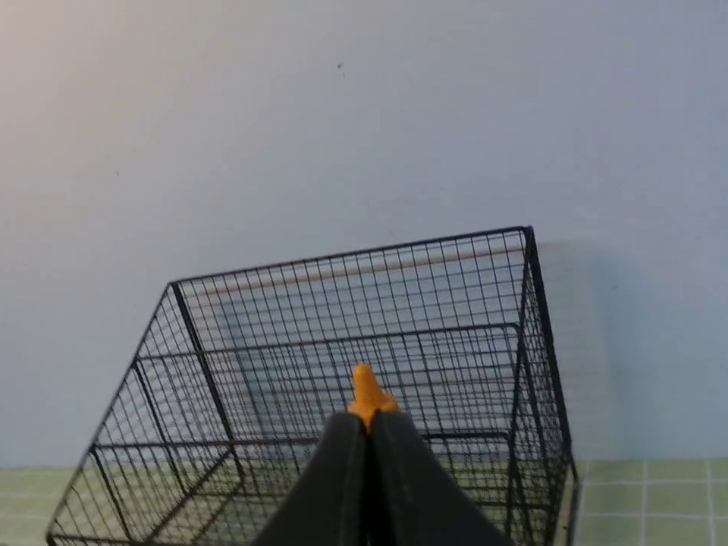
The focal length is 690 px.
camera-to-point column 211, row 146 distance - 62.6cm
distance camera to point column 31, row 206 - 72.4cm
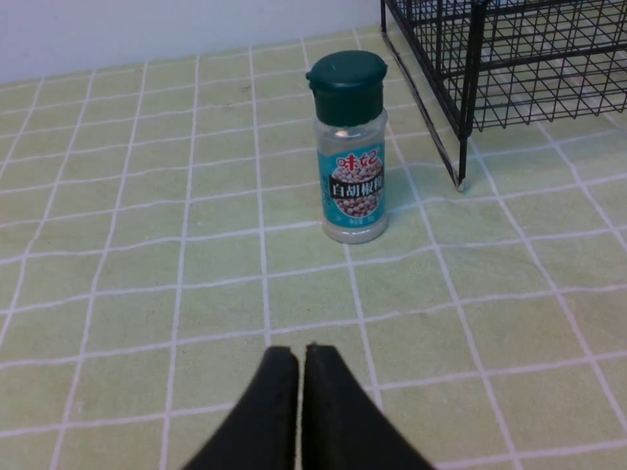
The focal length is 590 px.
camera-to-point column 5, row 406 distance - 27.7cm
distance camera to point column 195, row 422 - 26.4cm
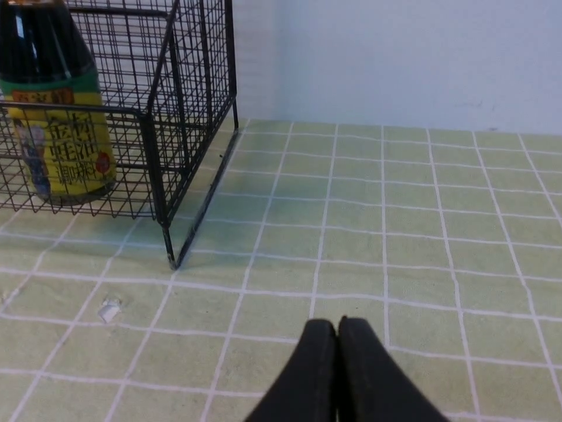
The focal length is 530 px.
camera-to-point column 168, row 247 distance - 37.8cm
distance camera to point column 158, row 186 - 35.0cm
